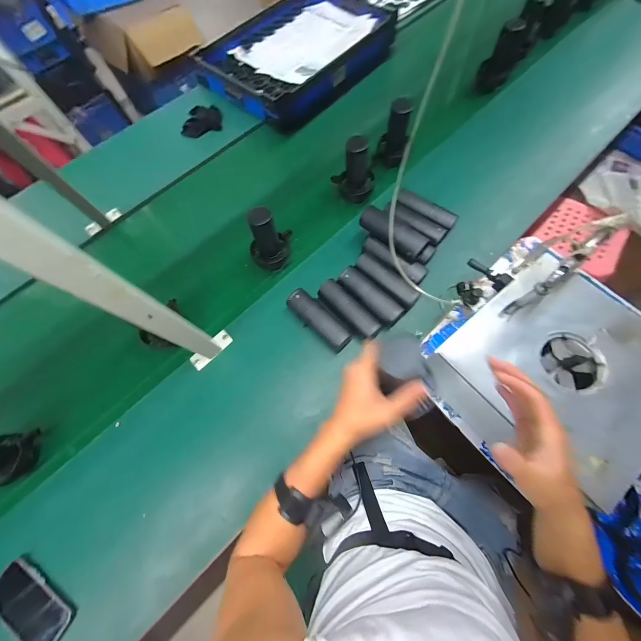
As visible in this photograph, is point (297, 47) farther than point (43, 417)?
Yes

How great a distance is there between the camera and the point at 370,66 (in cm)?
107.4

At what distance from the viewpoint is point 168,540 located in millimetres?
524

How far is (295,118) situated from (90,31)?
2007 millimetres

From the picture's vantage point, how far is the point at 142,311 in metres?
0.402

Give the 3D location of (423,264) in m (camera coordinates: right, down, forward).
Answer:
(0.239, -0.130, 0.638)

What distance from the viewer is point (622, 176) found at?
117.8 cm

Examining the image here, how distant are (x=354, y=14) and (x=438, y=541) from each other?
164.6 centimetres

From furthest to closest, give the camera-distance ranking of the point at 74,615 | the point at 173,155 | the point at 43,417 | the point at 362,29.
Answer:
1. the point at 362,29
2. the point at 173,155
3. the point at 43,417
4. the point at 74,615

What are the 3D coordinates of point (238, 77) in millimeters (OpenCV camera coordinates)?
(-301, -886, 1002)

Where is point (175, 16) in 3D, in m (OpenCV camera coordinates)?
(-0.829, -1.744, 1.571)

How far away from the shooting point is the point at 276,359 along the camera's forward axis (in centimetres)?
72.3

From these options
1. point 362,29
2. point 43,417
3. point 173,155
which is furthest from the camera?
point 362,29

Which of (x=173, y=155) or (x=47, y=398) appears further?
(x=173, y=155)

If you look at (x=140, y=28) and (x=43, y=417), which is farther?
(x=140, y=28)

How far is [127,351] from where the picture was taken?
31.35 inches

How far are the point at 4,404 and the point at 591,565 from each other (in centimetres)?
106.4

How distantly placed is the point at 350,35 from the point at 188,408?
54.33 inches

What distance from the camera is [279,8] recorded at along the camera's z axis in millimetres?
1155

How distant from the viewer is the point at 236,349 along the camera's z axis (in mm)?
700

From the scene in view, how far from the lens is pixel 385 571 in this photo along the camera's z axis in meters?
0.340

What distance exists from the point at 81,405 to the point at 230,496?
45.0 centimetres

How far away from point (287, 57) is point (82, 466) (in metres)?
1.409
